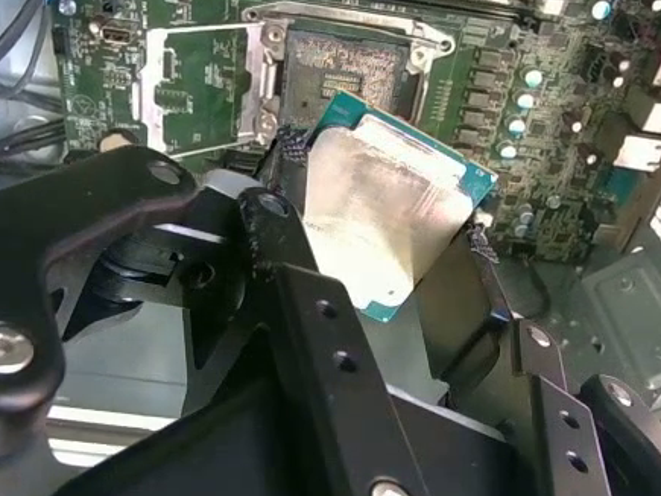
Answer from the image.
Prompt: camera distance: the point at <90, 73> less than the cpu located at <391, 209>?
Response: No.

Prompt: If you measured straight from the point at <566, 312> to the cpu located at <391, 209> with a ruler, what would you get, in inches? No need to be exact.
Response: 8

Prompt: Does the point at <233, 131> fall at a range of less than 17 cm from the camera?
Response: No.

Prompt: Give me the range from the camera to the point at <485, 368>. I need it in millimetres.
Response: 115

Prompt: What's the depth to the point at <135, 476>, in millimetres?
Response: 61

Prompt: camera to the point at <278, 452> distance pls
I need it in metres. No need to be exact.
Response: 0.07

